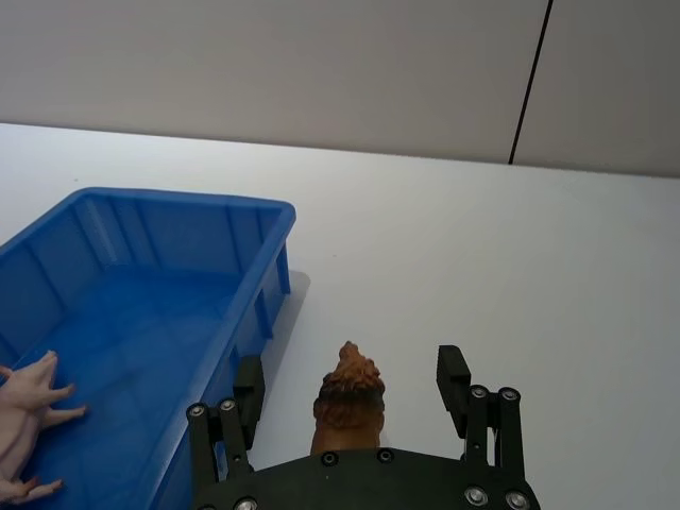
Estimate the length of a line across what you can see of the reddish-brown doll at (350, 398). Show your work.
Actual span ~ 3.0 cm
Endpoints: (318, 397), (383, 401)
Span in the image = sqrt((383 - 318)**2 + (401 - 397)**2) = 65 px
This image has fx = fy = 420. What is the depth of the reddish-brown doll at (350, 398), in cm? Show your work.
Depth = focal length * actual span / span in the image = 420 * 3.0 / 65 = 19.4 cm
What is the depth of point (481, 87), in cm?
46.6
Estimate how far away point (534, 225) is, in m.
0.41
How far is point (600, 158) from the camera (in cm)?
48.2
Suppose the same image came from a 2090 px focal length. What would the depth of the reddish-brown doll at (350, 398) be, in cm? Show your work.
Depth = focal length * actual span / span in the image = 2090 * 3.0 / 65 = 96.5 cm
